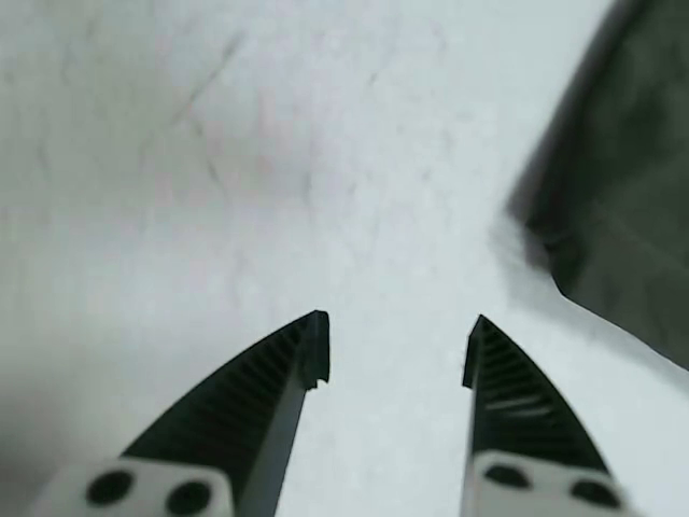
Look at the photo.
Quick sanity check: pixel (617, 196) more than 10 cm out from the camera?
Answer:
Yep
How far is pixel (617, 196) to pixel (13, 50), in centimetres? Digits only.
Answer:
24.1
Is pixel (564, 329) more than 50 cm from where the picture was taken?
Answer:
Nope
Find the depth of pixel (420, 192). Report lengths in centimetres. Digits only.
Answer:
20.9
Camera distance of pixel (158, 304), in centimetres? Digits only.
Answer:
18.9
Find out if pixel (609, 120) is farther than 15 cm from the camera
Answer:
Yep
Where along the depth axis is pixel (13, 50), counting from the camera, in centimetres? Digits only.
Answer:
18.0
